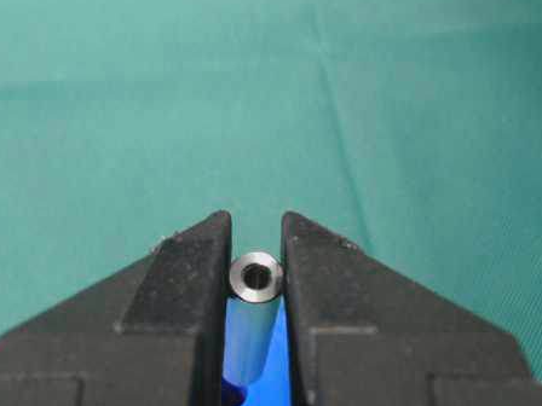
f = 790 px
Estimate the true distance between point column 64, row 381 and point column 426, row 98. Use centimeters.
Roughly 28.0 centimetres in a straight line.
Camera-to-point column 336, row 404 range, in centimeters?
8.6 centimetres or so.
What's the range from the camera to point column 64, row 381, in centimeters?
Around 8.2 centimetres.
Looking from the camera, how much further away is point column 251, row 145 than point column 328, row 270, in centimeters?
About 20.4 centimetres further away.
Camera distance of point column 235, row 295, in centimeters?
It's about 13.9 centimetres away.
